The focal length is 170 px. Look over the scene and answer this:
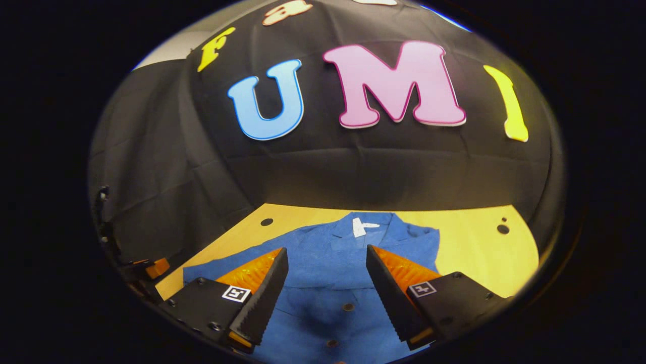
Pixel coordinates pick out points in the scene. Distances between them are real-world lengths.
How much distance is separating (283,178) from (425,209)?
1.835ft

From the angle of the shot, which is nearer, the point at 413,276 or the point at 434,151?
the point at 413,276

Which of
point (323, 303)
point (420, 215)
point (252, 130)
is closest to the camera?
point (323, 303)

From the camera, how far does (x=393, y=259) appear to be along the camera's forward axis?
0.110 m

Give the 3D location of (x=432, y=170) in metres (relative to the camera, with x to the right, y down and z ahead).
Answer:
(0.328, -0.055, 0.407)

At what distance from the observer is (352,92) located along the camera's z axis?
368mm

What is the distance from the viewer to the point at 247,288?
0.072 meters

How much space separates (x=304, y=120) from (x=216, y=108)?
47.1 centimetres

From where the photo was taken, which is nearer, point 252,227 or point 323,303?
point 323,303

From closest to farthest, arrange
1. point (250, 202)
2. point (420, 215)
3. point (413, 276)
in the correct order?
point (413, 276) < point (420, 215) < point (250, 202)

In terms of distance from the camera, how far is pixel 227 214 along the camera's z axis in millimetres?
789

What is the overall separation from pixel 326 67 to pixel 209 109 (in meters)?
0.583

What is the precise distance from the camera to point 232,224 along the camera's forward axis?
2.697 feet

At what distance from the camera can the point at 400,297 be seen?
0.063 meters

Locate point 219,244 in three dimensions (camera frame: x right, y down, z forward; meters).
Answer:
(-0.397, 0.250, 0.480)

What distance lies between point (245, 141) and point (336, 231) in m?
0.532

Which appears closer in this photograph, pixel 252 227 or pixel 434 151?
pixel 434 151

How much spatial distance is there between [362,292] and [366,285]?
20 millimetres

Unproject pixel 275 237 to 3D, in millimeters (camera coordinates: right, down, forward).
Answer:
(-162, 195, 502)

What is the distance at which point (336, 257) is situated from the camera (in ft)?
1.227

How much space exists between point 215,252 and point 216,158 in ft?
1.619

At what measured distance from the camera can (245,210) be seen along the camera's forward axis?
789 millimetres

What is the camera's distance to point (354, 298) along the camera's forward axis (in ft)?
0.800
